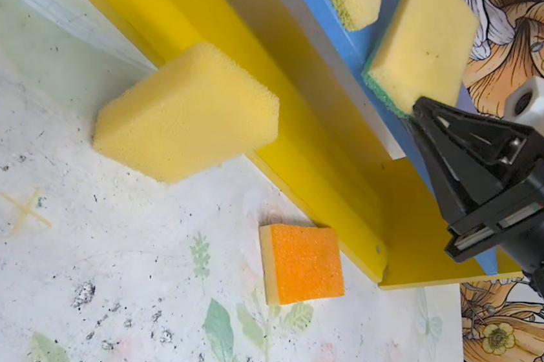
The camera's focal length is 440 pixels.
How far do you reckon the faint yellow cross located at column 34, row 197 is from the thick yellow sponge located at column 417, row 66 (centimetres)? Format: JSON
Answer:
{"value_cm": 26.9}
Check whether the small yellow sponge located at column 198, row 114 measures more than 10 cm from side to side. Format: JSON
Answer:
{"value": false}
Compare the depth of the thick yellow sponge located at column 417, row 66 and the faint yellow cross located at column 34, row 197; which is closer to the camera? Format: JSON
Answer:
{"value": "faint yellow cross"}
